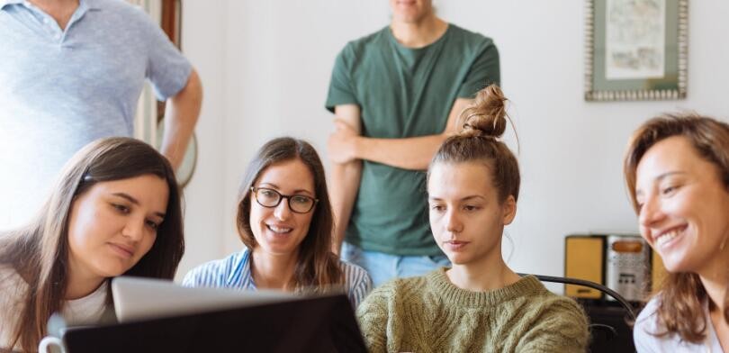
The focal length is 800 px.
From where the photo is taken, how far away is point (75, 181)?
1.57m

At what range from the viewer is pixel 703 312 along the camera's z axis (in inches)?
54.1

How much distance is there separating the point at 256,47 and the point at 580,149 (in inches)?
59.5

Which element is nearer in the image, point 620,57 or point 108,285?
point 108,285

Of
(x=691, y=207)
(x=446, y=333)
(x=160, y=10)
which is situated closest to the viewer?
(x=691, y=207)

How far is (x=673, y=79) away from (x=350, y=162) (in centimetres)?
153

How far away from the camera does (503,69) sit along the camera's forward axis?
338 centimetres

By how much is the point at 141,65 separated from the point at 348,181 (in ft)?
2.30

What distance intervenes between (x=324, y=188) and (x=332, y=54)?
177cm

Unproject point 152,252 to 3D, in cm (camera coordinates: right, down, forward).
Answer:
(-44, 16, 167)

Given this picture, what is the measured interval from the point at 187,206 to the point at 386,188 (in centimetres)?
141

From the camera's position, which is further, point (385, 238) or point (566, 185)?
point (566, 185)

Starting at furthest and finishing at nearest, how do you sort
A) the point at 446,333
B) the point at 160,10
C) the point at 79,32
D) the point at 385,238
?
the point at 160,10 > the point at 385,238 > the point at 79,32 > the point at 446,333

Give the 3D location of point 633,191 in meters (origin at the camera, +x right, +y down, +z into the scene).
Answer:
(0.46, 0.03, 1.37)

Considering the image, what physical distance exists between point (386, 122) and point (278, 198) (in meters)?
0.63

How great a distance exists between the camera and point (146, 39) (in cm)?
211

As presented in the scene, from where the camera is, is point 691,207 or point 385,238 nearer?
point 691,207

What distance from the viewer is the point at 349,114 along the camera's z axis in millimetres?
2430

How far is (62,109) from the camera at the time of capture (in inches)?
76.0

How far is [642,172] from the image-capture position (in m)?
1.32

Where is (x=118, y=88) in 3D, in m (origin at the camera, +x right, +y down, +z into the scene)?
(-0.62, -0.22, 2.01)

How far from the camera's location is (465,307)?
152 centimetres

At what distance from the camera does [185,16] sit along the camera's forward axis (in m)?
3.45
